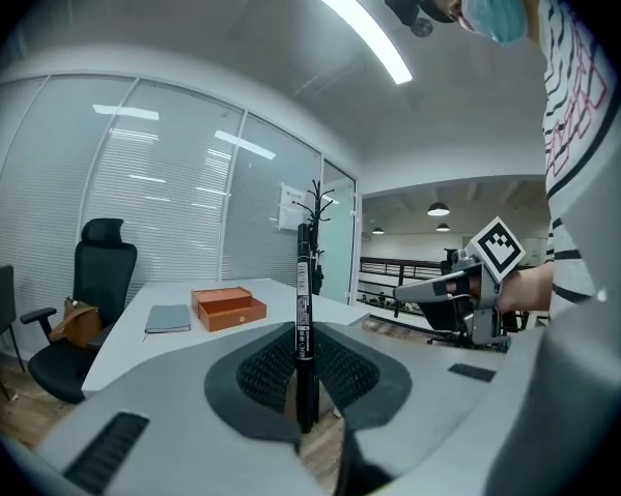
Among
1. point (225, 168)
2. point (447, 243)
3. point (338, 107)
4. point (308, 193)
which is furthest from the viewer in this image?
point (447, 243)

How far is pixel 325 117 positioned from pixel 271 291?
2639mm

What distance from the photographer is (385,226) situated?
414.3cm

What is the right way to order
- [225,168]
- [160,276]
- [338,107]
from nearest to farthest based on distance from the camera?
[160,276], [225,168], [338,107]

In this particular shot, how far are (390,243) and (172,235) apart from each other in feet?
15.999

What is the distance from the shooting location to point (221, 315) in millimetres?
459

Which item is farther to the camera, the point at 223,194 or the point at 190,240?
the point at 223,194

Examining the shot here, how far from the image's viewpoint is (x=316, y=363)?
3.56 inches

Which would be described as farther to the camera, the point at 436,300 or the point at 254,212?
the point at 254,212

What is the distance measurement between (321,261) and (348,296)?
0.969m

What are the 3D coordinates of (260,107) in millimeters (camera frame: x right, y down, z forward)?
(-532, -1557, 1323)

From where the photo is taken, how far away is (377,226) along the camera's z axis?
4246 millimetres

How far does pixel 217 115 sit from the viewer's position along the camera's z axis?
102.0 centimetres

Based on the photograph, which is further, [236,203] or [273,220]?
[273,220]

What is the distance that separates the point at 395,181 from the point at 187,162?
2807mm

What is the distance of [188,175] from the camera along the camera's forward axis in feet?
3.081

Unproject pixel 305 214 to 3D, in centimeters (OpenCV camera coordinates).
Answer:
(-5.9, -38.6, 178.8)

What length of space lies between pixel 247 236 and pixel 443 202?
14.434 ft

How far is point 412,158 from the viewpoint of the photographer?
2.137 metres

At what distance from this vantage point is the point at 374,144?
8.660 feet

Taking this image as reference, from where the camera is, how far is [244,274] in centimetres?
131.0

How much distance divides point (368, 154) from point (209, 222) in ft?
9.943

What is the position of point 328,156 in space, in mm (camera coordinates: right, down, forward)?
(263, -1320, 2070)
